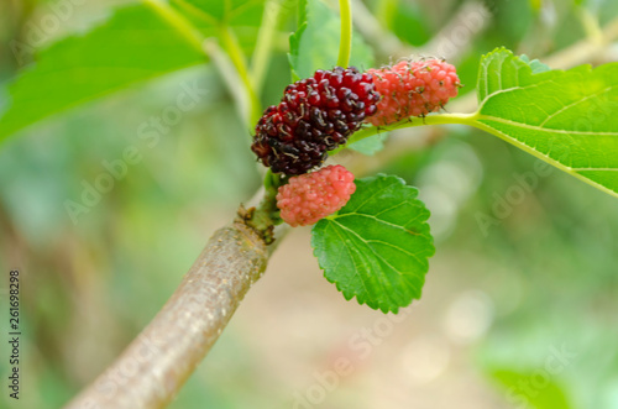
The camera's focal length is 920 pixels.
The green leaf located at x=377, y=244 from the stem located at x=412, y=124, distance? My estimate is 2.2 centimeters.
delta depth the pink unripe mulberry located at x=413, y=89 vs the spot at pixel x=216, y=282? Just about 2.3 centimeters.
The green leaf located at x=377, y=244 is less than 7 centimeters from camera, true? no
